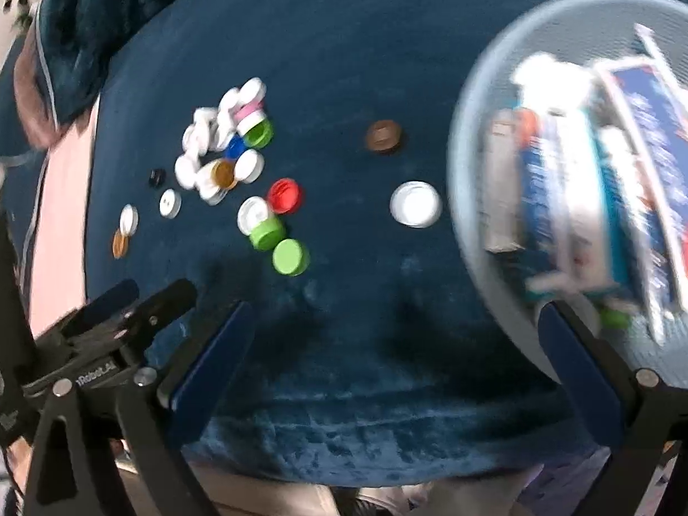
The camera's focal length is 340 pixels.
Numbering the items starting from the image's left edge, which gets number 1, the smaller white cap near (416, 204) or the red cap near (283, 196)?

the red cap

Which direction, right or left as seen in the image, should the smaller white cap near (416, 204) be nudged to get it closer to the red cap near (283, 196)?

left

